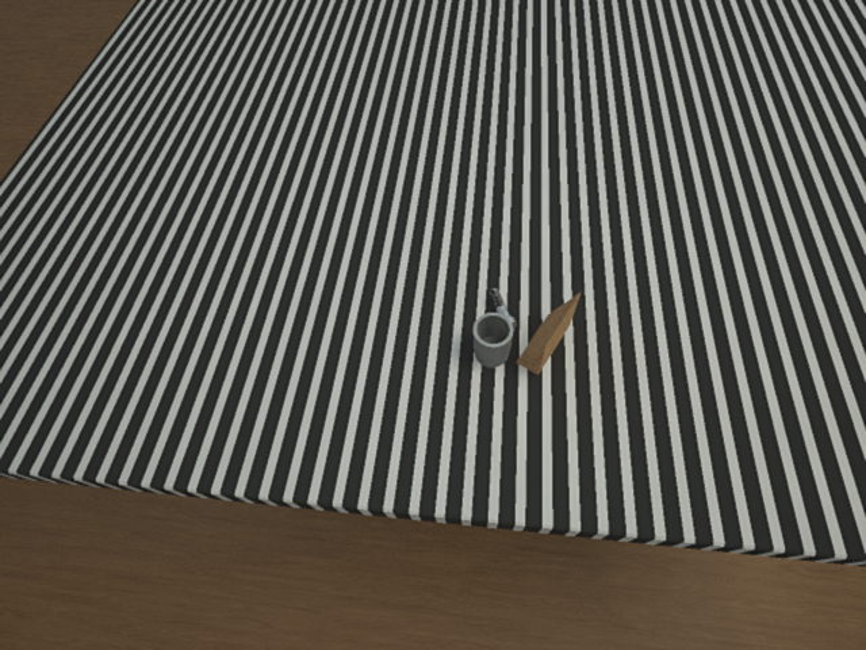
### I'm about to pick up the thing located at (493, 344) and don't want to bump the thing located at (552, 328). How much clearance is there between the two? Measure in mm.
9 mm.

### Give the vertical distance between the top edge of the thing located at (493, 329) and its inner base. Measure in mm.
35 mm.

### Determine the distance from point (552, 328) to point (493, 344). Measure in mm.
52 mm.

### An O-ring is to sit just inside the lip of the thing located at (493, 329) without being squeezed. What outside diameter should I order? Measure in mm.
28 mm.

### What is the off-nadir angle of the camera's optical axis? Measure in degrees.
31 deg.

